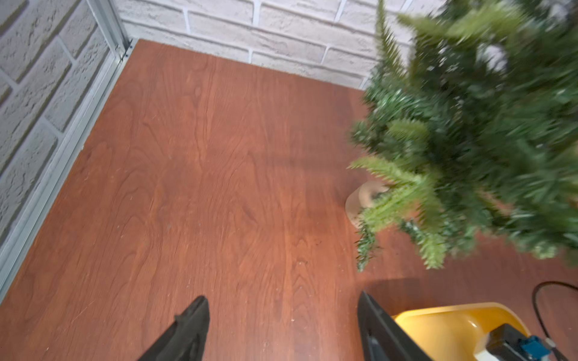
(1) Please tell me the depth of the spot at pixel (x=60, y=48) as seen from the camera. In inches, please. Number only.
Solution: 13.4
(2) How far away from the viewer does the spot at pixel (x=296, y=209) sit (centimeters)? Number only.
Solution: 36.0
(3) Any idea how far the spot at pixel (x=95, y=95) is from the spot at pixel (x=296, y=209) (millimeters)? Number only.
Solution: 465
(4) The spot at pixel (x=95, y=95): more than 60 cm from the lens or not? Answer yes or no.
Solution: no
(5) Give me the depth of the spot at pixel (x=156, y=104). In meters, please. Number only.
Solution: 0.386
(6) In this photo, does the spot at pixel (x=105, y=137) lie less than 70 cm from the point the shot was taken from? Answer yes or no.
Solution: yes
